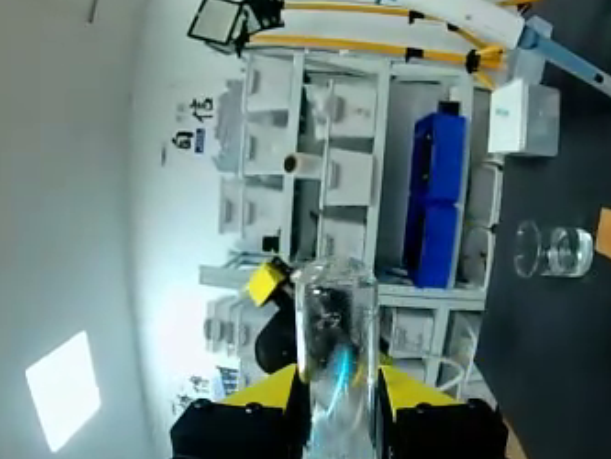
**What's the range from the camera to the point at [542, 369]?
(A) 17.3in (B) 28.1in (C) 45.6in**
(A) 17.3in

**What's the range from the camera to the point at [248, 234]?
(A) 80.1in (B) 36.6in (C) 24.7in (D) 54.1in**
(A) 80.1in

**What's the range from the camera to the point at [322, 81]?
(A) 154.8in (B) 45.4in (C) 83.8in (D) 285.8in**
(C) 83.8in

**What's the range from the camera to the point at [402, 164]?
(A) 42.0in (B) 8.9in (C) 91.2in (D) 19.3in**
(C) 91.2in

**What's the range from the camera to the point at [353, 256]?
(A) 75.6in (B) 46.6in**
(A) 75.6in

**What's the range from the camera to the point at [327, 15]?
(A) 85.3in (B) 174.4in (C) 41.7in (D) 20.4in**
(A) 85.3in

